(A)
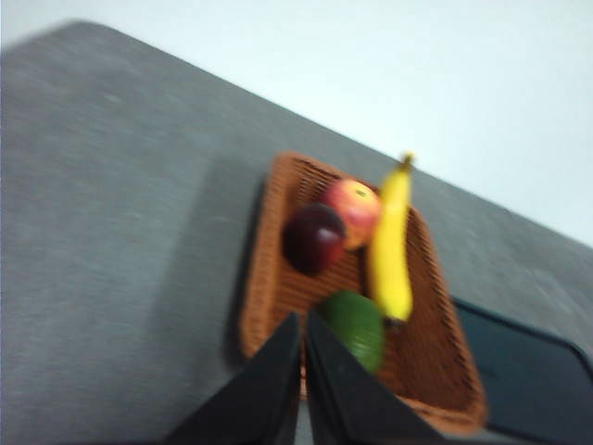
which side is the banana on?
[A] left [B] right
B
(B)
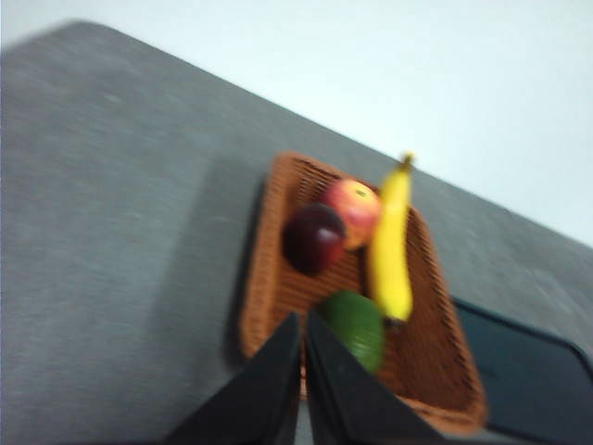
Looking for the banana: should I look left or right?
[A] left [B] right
B
